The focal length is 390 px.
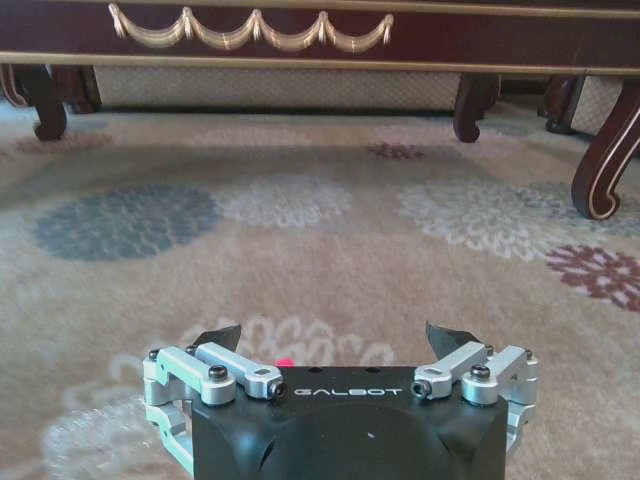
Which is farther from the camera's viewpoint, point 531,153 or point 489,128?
point 489,128

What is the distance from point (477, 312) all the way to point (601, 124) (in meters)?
1.313

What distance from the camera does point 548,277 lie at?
0.668 m

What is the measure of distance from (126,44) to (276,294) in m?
0.475

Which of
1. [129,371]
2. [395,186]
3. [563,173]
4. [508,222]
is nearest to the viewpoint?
[129,371]

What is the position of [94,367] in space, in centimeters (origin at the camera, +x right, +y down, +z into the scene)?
(-26.4, 14.9, 46.5)

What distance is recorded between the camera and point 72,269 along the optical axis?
2.133 ft

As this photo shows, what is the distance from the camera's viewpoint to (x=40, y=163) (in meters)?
1.124

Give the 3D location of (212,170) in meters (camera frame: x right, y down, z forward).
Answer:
(-0.290, -0.205, 1.108)

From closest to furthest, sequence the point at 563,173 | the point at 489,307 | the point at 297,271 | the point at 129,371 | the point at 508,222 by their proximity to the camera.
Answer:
1. the point at 129,371
2. the point at 489,307
3. the point at 297,271
4. the point at 508,222
5. the point at 563,173

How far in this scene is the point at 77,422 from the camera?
0.400 metres

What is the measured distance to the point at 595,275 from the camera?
67.5 centimetres

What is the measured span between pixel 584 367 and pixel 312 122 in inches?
56.87

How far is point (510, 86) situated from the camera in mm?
2418

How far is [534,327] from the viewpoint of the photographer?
0.552 m

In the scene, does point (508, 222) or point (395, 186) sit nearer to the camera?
point (508, 222)

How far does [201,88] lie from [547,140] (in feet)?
4.825

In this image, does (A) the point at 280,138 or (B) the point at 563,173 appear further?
(A) the point at 280,138

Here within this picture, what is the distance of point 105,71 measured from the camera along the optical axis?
5.479 ft

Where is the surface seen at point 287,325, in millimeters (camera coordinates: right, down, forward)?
(-38, 114, 543)

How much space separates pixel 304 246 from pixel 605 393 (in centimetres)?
48.8

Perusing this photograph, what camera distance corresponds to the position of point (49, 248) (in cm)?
70.8

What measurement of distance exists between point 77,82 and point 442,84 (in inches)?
63.37
